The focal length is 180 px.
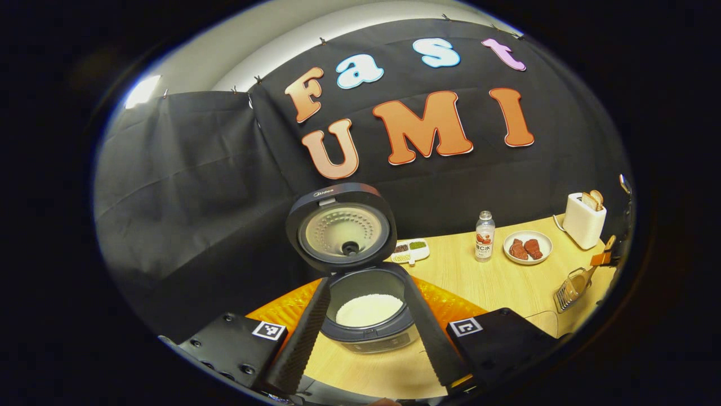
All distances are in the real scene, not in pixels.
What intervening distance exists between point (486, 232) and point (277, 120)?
121.6cm

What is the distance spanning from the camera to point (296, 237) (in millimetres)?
357

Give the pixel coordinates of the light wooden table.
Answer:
(507,282)

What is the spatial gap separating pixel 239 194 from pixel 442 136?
93.7 cm

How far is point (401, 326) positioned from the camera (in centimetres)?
23.9

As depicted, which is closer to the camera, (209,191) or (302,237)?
(302,237)

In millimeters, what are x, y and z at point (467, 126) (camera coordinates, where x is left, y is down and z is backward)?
(-408, -345, -538)

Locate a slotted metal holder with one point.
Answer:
(569, 287)

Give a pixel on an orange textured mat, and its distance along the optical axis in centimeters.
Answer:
(281,310), 8.8 centimeters

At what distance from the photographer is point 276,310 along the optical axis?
0.087 metres

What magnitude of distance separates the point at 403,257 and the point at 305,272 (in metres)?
0.695

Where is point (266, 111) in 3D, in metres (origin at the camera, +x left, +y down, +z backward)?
(0.605, -0.688, -0.896)

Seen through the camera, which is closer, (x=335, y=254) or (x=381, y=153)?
(x=335, y=254)

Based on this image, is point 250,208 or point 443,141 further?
point 250,208

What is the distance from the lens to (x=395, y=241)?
40.2cm

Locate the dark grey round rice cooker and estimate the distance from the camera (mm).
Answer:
(369, 330), 251 mm

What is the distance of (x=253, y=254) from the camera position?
71.0cm

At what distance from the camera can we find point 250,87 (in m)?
0.849

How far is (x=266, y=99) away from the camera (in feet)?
2.853

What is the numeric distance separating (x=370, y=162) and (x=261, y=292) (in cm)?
88.9

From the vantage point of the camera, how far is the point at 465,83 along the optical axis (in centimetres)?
45.5
